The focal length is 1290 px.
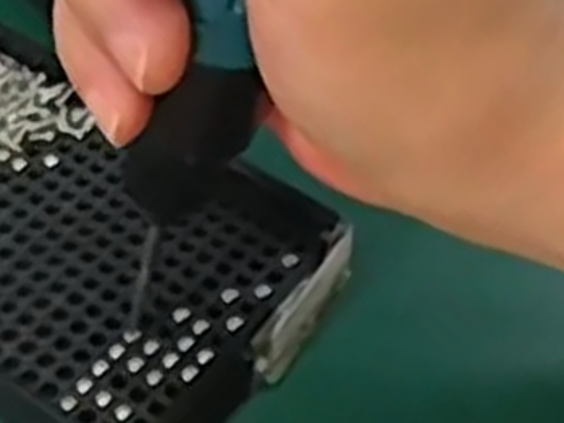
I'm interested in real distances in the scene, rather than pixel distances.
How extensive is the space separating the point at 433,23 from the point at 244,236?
0.137m

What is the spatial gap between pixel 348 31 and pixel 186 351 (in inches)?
5.00

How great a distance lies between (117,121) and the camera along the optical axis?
23.6cm

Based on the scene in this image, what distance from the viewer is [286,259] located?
0.332m

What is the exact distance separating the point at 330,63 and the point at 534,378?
0.543 ft

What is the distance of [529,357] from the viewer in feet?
1.155

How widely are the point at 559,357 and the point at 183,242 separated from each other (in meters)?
0.104

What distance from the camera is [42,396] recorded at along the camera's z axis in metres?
0.306

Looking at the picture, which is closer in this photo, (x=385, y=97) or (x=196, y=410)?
(x=385, y=97)

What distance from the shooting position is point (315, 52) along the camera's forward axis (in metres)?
0.213

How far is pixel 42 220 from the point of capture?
33.9 cm

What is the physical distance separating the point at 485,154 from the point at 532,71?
0.016 metres

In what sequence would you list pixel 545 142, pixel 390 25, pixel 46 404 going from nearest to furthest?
pixel 390 25, pixel 545 142, pixel 46 404

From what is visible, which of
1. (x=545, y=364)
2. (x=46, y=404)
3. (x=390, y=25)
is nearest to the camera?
(x=390, y=25)

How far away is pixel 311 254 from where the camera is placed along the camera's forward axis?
0.330m

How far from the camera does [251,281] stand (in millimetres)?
328

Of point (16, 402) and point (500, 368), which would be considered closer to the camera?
point (16, 402)

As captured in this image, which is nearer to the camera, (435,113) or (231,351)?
(435,113)

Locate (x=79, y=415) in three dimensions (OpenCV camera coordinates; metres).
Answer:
(-0.048, 0.048, 0.302)

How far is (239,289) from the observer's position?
0.326 meters

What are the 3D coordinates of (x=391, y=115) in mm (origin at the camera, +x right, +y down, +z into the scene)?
(19, -16, 222)

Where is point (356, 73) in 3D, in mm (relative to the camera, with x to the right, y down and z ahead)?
(12, -23, 215)
